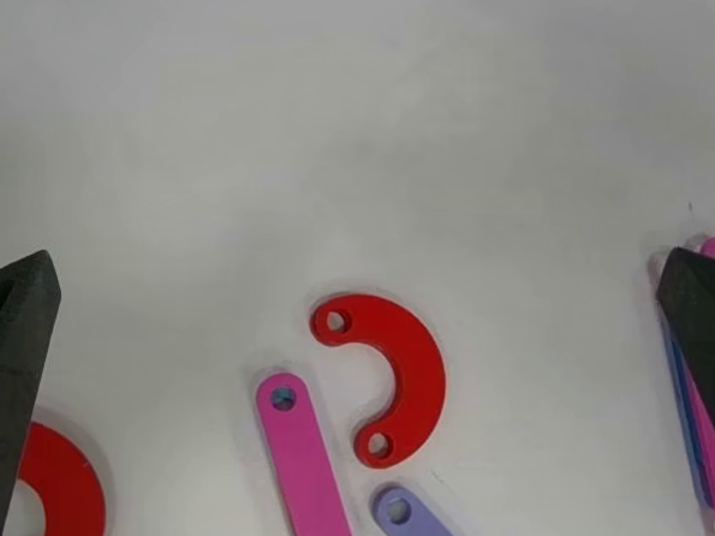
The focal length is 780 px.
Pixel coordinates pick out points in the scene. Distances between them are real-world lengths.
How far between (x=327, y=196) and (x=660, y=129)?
0.529 ft

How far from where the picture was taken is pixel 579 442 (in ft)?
1.07

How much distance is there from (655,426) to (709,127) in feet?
0.47

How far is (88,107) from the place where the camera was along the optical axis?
0.981 ft

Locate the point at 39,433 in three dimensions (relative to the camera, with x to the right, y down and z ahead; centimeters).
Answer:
(-11.3, 5.8, 26.4)

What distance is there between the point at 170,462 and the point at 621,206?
222 millimetres

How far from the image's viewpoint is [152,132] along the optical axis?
0.30 m

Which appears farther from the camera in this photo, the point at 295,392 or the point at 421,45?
the point at 421,45

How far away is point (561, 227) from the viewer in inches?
13.49

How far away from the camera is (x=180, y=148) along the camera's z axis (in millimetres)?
305

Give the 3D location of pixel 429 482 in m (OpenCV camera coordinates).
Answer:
(0.028, 0.085, 0.305)

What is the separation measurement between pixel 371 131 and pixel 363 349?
91mm

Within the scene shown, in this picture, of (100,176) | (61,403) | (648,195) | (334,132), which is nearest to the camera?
(61,403)

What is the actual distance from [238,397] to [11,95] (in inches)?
5.71

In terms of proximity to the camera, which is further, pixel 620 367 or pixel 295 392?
pixel 620 367

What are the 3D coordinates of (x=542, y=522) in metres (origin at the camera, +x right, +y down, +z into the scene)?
(0.074, 0.103, 0.314)

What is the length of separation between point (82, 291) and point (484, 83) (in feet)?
0.63

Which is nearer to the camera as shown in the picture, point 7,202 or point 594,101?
point 7,202

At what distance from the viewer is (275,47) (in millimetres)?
325

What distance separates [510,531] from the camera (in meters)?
0.31

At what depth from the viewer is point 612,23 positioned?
1.216 feet

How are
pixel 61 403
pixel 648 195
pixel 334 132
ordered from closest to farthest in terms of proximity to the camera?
pixel 61 403
pixel 334 132
pixel 648 195

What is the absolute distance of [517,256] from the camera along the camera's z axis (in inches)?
13.16
